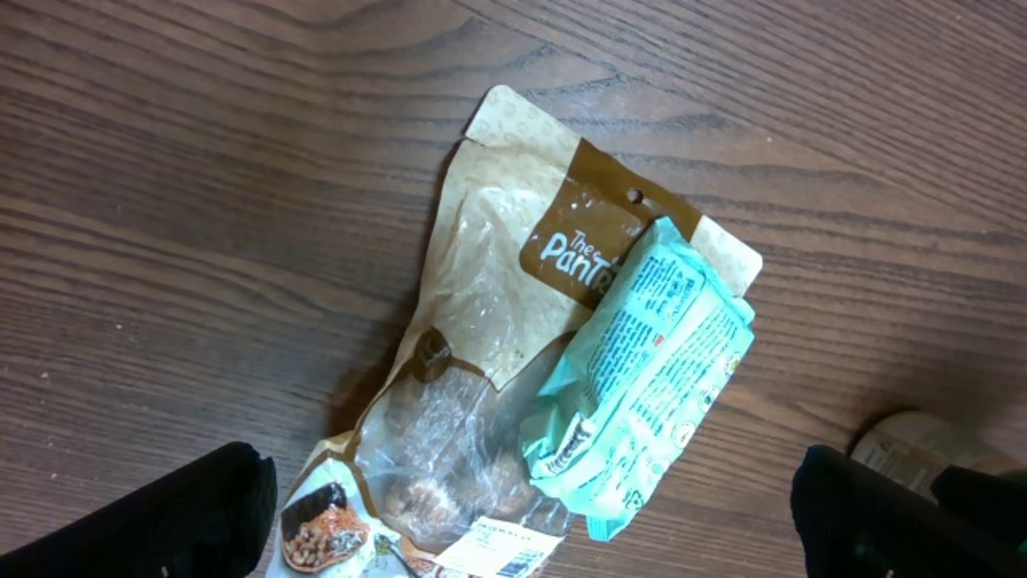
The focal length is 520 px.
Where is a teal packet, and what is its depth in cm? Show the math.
Position in the image: (636, 382)
Edges: (558, 498), (712, 268)
Span in the image = sqrt((712 - 558)^2 + (498 - 268)^2) = 277 px
True span ≈ 11.6 cm
Depth = focal length * true span / span in the image = 520 * 11.6 / 277 = 21.8 cm
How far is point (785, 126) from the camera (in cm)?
23.7
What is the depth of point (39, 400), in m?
0.221
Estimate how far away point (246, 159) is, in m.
0.207
